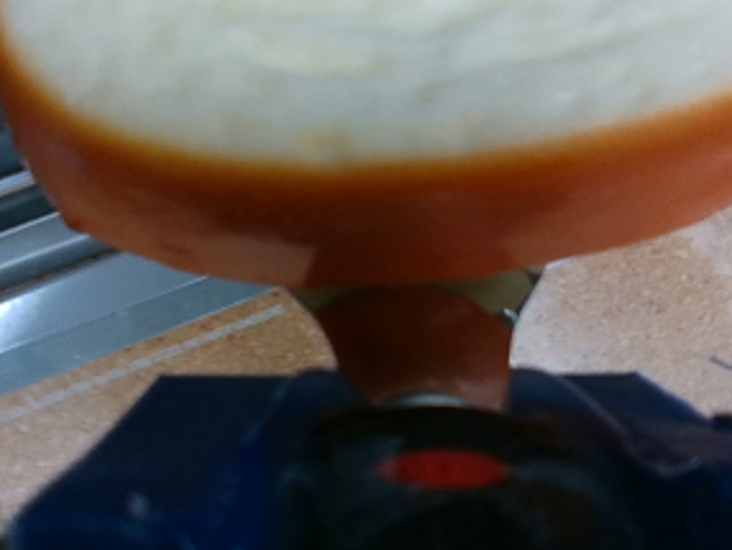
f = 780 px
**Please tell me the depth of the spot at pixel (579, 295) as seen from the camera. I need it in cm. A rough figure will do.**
27 cm.

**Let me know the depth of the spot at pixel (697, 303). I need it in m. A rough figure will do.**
0.28 m.

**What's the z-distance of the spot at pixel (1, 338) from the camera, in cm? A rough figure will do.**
19 cm.

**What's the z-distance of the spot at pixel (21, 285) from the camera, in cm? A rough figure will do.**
19 cm.

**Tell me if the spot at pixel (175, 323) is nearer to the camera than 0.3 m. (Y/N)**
Y.

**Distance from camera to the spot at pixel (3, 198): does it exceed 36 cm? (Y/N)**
N.

